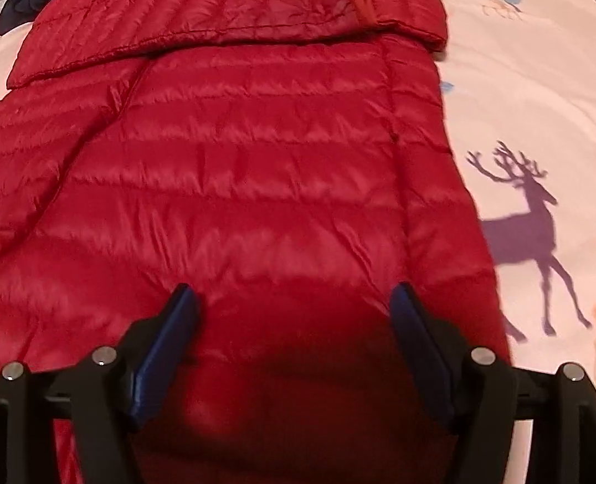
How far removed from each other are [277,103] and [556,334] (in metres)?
0.181

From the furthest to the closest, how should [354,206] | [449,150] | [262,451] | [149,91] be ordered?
[149,91] → [449,150] → [354,206] → [262,451]

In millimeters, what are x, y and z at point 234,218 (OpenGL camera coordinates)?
(-25, 9, -129)

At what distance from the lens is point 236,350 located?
10.6 centimetres

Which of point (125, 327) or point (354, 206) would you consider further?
point (354, 206)

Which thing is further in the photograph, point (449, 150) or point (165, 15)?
point (165, 15)

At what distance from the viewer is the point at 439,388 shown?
7.5 cm

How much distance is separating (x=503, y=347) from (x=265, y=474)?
89 mm

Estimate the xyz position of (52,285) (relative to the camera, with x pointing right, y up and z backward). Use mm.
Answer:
(-92, -19, -105)

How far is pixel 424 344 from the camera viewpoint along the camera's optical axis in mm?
86

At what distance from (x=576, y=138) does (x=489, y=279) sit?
0.165 metres

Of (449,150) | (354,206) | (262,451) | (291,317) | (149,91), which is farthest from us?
(149,91)

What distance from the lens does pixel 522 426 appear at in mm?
99

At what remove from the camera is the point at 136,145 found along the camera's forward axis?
15.3cm

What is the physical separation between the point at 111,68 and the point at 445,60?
0.868ft

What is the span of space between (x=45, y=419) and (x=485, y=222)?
7.32 inches

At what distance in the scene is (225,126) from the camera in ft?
0.531

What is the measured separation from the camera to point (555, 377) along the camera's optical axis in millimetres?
67

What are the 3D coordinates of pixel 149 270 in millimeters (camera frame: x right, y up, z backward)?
(-54, -11, -116)

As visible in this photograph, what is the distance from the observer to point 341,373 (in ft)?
0.338

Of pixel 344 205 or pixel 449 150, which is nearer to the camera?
pixel 344 205

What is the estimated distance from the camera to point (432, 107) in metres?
0.168

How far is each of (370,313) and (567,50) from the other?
375mm
